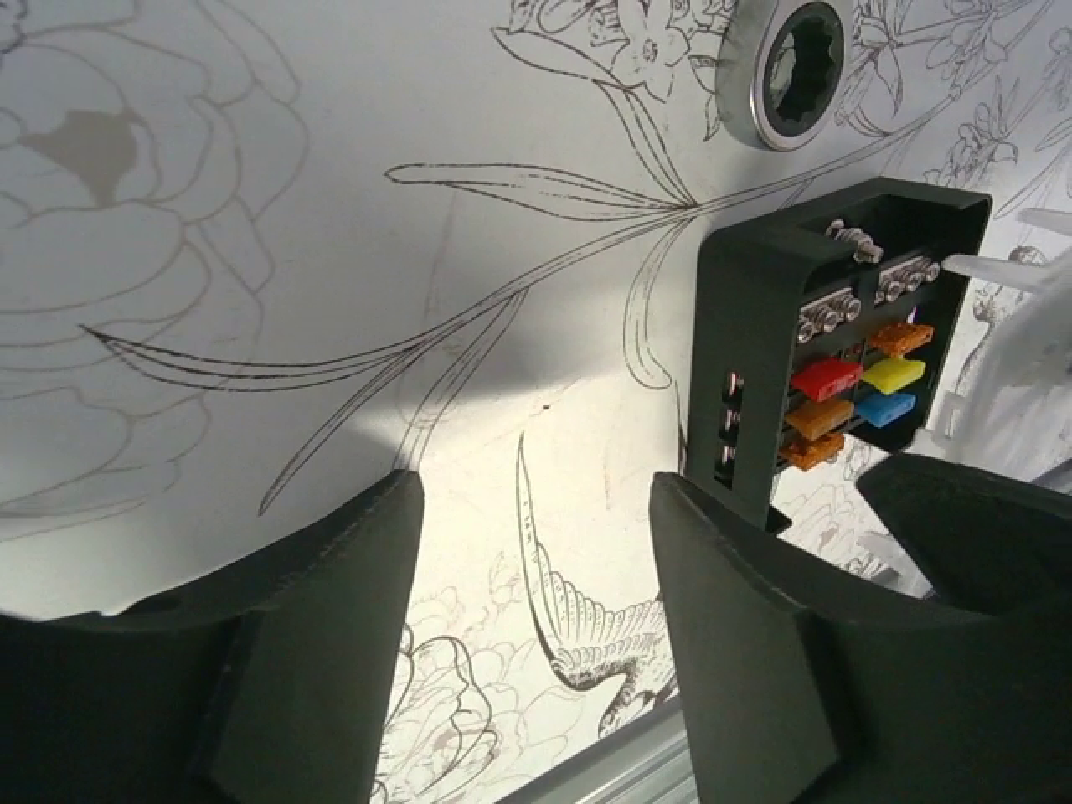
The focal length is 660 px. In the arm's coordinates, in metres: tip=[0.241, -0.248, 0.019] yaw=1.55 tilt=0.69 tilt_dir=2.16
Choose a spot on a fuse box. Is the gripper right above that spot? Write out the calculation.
Fuse box: pixel (828, 302)
Spot straight below the gripper: (476, 452)
Error right in the image ≈ 0.089 m
Error up in the image ≈ 0.029 m
Image right, in the arm's axes = (cos(yaw), sin(yaw)) = (cos(1.55), sin(1.55)) = (0.021, 1.000)
Image up, in the arm's axes = (-sin(yaw), cos(yaw)) = (-1.000, 0.021)
Move = error right × image right + error up × image up = 0.089 × (0.021, 1.000) + 0.029 × (-1.000, 0.021) = (-0.027, 0.090) m
Target = tip + move = (0.241, -0.248) + (-0.027, 0.090) = (0.214, -0.158) m
Distance to move = √((-0.027)² + 0.090²) = 0.094 m
Lined up (within 0.02 m)? 0.094 ≥ 0.02, so no
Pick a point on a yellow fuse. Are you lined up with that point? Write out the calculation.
Yellow fuse: pixel (895, 372)
Spot straight below the gripper: (476, 452)
Error right in the image ≈ 0.126 m
Error up in the image ≈ 0.001 m
Image right, in the arm's axes = (cos(yaw), sin(yaw)) = (cos(1.55), sin(1.55)) = (0.021, 1.000)
Image up, in the arm's axes = (-sin(yaw), cos(yaw)) = (-1.000, 0.021)
Move = error right × image right + error up × image up = 0.126 × (0.021, 1.000) + 0.001 × (-1.000, 0.021) = (0.002, 0.126) m
Target = tip + move = (0.241, -0.248) + (0.002, 0.126) = (0.243, -0.122) m
Distance to move = √(0.002² + 0.126²) = 0.126 m
Lined up (within 0.02 m)? 0.126 ≥ 0.02, so no
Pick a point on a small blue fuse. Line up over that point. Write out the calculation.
Small blue fuse: pixel (880, 409)
Spot straight below the gripper: (476, 452)
Error right in the image ≈ 0.123 m
Error up in the image ≈ -0.011 m (measured in the arm's xy plane; from this camera angle, the point appears above the landing spot)
Image right, in the arm's axes = (cos(yaw), sin(yaw)) = (cos(1.55), sin(1.55)) = (0.021, 1.000)
Image up, in the arm's axes = (-sin(yaw), cos(yaw)) = (-1.000, 0.021)
Move = error right × image right + error up × image up = 0.123 × (0.021, 1.000) + (-0.011) × (-1.000, 0.021) = (0.014, 0.123) m
Target = tip + move = (0.241, -0.248) + (0.014, 0.123) = (0.255, -0.125) m
Distance to move = √(0.014² + 0.123²) = 0.124 m
Lined up to begin with (within 0.02 m)? 0.124 ≥ 0.02, so no
